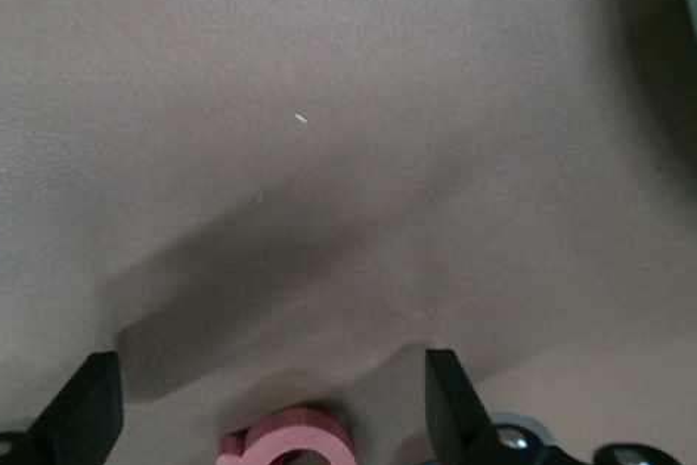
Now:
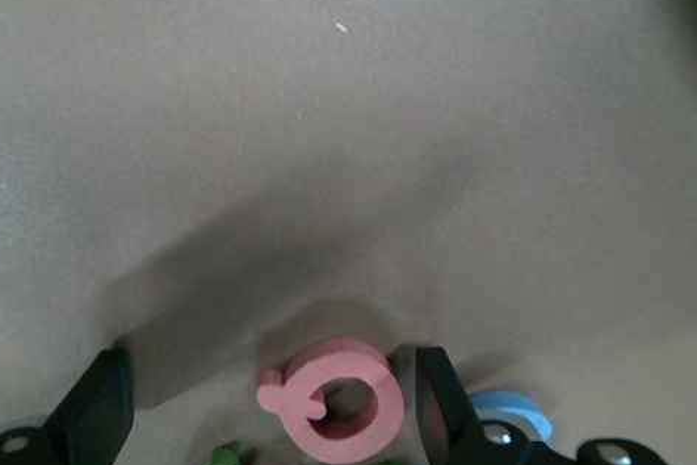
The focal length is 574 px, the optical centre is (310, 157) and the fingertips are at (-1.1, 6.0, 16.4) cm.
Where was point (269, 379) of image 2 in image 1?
[229, 447]
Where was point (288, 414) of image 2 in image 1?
out of view
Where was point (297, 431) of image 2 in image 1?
out of view
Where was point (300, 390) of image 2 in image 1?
[258, 460]
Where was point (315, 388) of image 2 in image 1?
[272, 459]
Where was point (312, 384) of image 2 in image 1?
[269, 454]
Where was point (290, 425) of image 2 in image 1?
out of view
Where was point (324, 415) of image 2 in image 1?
out of view
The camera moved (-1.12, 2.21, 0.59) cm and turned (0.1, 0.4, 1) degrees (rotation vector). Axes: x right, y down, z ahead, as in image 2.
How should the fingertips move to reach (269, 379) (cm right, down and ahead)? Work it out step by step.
Same point in image 1: (229, 447)
Lens distortion: small
With the camera's turn undone = (229, 447) rotated by (-0.1, -0.4, -1) degrees = (230, 450)
Parallax in y = 450 - 379 = 71 px
Pixels from centre = 450 - 157 = 293 px
Depth = (focal length · move down - pixels from centre · move ahead) / parallax = (574 · 2.21 - 293 · 0.59) / 71 = (1268.54 - 172.87) / 71 = 1095.67 / 71 = 15.4 cm
Right of the camera = (x - centre x) · depth / focal length = (269 - 310) · 15.4 / 574 = -1.1 cm
Down from the camera = (y - centre y) · depth / focal length = (379 - 157) · 15.4 / 574 = 6.0 cm
From the fingertips = (right, down, depth) - fingertips = (-1.1, 6.0, 15.4) - (-1.1, 6.0, 16.4) = (0.0, 0.0, -1.0) cm
If I closed now, would that point be between the fingertips? yes
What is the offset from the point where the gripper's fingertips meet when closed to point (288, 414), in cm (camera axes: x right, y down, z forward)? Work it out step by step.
Same point in image 1: out of view, so can't triangulate
Depth ≈ 14.8 cm
Right of the camera = (x - centre x) · depth / focal length = (288 - 310) · 14.8 / 574 = -0.6 cm
Down from the camera = (y - centre y) · depth / focal length = (414 - 157) · 14.8 / 574 = 6.6 cm
From the fingertips = (right, down, depth) - fingertips = (-0.6, 6.6, 14.8) - (-1.1, 6.0, 16.4) = (0.5, 0.6, -1.6) cm
If I closed now, would that point be between the fingertips? yes
